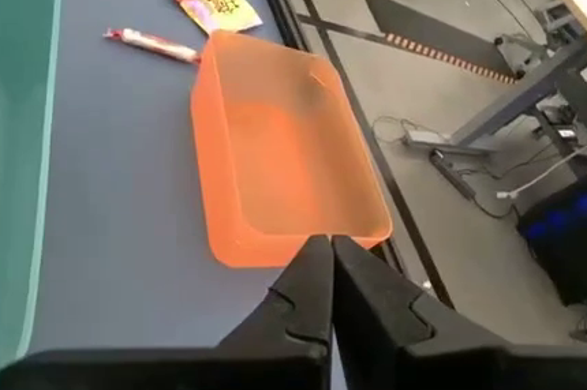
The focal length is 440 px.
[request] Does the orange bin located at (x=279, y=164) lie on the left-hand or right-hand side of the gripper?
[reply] left
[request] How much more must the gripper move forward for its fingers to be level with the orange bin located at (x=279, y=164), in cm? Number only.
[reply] 28.1
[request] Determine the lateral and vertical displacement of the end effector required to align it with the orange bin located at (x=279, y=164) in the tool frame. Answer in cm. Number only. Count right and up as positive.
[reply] (-1.9, -7.3)
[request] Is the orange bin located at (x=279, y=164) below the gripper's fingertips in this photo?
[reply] no
